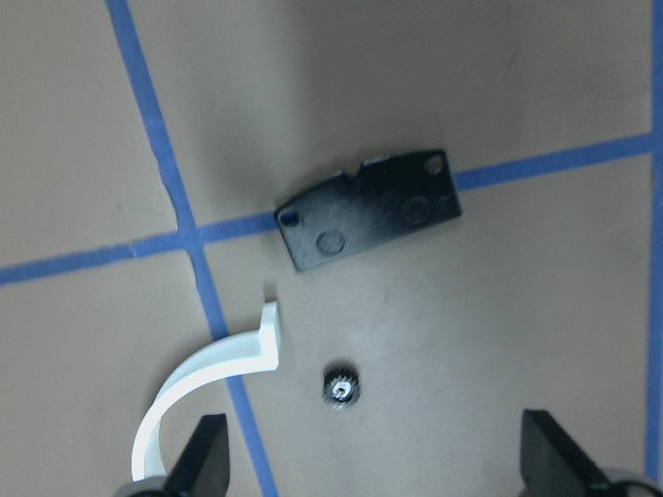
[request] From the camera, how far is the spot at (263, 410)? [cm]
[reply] Its depth is about 28.8 cm.
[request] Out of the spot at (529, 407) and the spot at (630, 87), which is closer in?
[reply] The spot at (630, 87).
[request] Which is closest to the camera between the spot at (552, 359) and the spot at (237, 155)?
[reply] The spot at (237, 155) is the nearer one.
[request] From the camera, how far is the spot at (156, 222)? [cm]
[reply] 24.8 cm from the camera.
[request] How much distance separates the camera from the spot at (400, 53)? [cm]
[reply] It's about 22.2 cm away.
